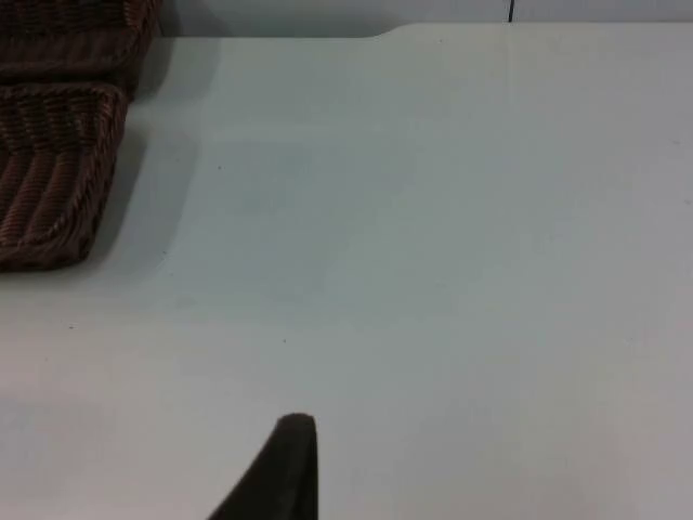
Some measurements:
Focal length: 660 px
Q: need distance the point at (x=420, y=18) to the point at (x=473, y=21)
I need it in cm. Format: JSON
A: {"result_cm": 5.8}
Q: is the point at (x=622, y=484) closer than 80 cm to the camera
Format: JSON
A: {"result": true}
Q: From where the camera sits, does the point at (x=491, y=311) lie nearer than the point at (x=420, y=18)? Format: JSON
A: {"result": true}
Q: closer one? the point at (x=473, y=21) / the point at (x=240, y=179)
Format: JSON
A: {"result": "point at (x=240, y=179)"}
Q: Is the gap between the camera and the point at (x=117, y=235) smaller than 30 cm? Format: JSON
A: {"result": false}
